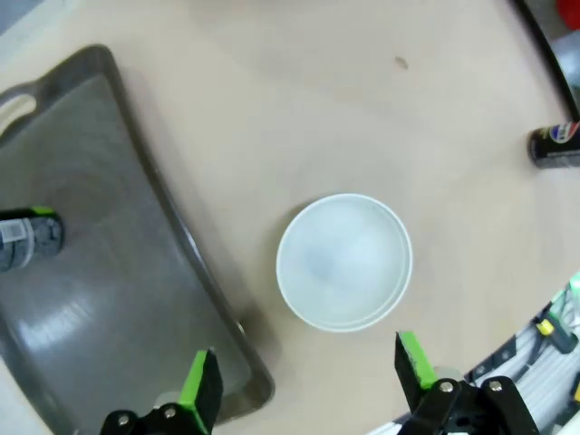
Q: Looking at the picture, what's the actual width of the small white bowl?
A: 12.0 cm.
